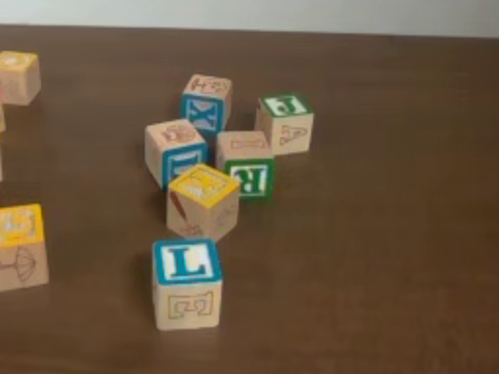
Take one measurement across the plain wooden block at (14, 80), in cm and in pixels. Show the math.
Real size ≈ 4.3 cm
Edges: (14, 51), (14, 104)
Apparent size = 104 - 51 = 53 px
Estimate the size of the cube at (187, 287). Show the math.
Real size ≈ 4.2 cm
Edges: (185, 239), (189, 327)
Apparent size = √((189 - 185)² + (327 - 239)²) = 88 px
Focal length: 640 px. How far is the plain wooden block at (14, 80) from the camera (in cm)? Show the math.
Depth = focal length × real size / apparent size = 640 × 4.3 / 53 = 51.9 cm
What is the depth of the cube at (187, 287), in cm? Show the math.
Depth = focal length × real size / apparent size = 640 × 4.2 / 88 = 30.5 cm
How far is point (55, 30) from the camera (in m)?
0.640
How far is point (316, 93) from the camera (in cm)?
52.7
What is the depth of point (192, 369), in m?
0.290
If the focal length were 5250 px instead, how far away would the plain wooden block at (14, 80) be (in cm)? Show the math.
Depth = focal length × real size / apparent size = 5250 × 4.3 / 53 = 425.9 cm
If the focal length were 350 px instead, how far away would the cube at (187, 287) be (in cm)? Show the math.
Depth = focal length × real size / apparent size = 350 × 4.2 / 88 = 16.7 cm
